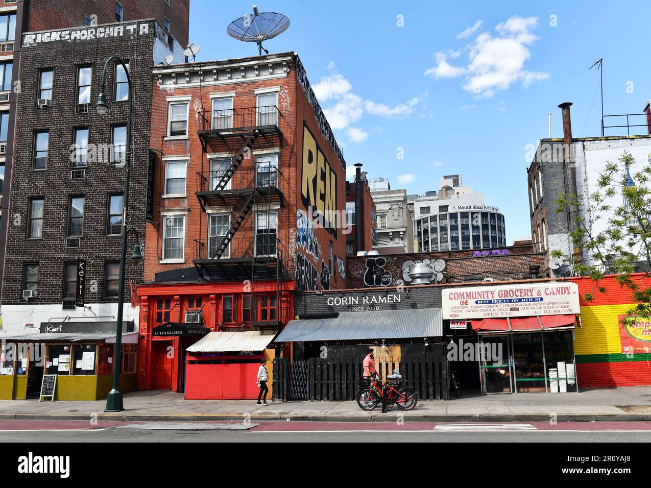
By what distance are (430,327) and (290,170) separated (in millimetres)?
10548

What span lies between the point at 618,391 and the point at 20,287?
28.5m

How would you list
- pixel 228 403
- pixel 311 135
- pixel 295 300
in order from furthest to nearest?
pixel 311 135, pixel 295 300, pixel 228 403

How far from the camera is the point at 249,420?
17.0 metres

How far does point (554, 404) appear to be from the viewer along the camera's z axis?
17782mm

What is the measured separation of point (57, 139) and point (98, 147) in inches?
98.6

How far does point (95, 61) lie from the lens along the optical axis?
101ft

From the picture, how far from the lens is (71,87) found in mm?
30937

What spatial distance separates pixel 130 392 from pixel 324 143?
60.4 ft

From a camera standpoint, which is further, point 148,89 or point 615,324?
point 148,89

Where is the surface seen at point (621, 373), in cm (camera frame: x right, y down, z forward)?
(1220, 536, 2320)

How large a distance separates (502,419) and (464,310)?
332 inches

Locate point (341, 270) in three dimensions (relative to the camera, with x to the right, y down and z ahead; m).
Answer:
(1.11, 1.82, 38.19)

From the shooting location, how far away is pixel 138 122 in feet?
98.2

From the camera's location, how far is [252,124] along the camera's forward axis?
28492 millimetres

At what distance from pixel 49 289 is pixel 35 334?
302 centimetres

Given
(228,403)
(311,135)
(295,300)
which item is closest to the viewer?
(228,403)

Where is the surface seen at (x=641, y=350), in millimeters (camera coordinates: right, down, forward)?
(12987, 4403, 23139)

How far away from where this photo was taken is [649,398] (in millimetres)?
18822

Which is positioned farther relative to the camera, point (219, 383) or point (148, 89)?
point (148, 89)

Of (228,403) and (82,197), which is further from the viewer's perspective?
(82,197)

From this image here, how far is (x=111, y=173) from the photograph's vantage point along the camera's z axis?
97.4ft

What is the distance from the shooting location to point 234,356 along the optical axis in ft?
81.7
